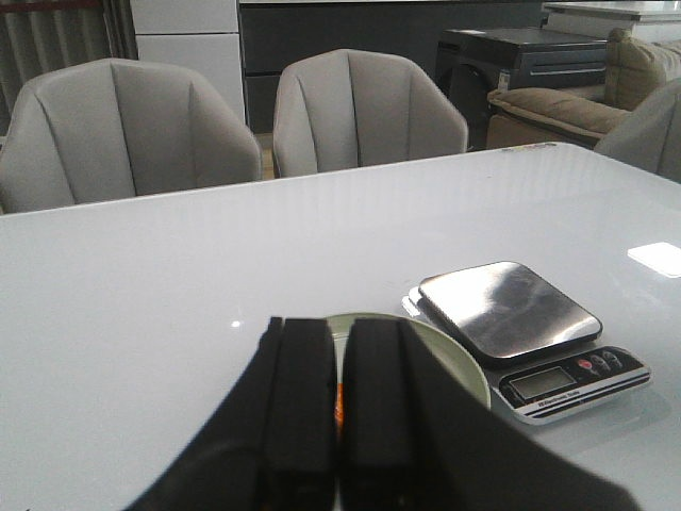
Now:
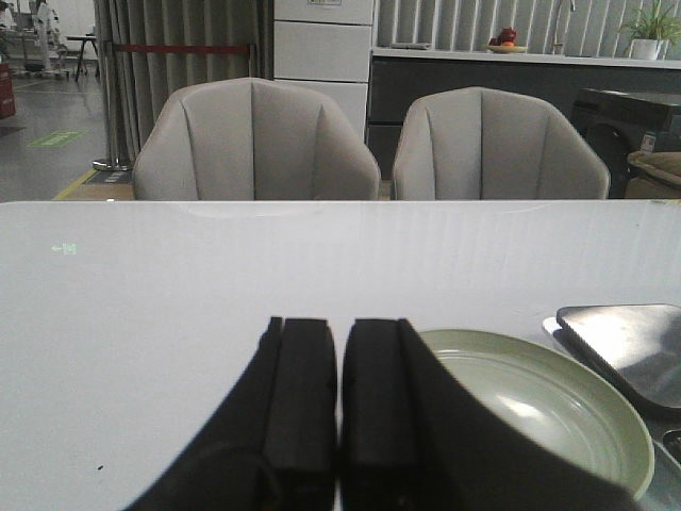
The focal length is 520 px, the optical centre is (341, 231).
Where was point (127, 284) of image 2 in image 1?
[15, 315]
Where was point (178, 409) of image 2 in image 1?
[92, 437]
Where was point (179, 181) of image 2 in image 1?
[47, 179]
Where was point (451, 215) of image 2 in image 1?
[330, 188]
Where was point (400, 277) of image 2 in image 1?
[287, 263]
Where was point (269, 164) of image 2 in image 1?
[145, 148]
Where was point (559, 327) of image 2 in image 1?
[420, 297]
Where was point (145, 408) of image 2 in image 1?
[60, 442]
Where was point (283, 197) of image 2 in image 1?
[165, 180]
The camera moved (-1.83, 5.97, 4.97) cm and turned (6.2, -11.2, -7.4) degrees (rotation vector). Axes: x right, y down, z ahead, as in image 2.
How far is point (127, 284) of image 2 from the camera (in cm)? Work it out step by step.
In image 1: (15, 315)
Lens distortion: small
Without the rotation = (15, 315) rotated by (-6.2, 11.2, 7.4) degrees = (127, 329)
Disparity in y = 329 - 284 = 45 px
Pixels from centre = 329 - 231 = 98 px
Depth = (focal length * move down - pixels from centre * move ahead) / disparity = (520 * 5.97 - 98 * 4.97) / 45 = (3104.4 - 487.06) / 45 = 2617.34 / 45 = 58.2 cm
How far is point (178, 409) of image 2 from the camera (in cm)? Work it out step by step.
In image 1: (92, 437)
Lens distortion: small
Without the rotation = (92, 437) rotated by (-6.2, 11.2, 7.4) degrees = (173, 459)
Disparity in y = 459 - 409 = 50 px
Pixels from centre = 459 - 231 = 228 px
Depth = (focal length * move down - pixels from centre * move ahead) / disparity = (520 * 5.97 - 228 * 4.97) / 50 = (3104.4 - 1133.16) / 50 = 1971.24 / 50 = 39.4 cm
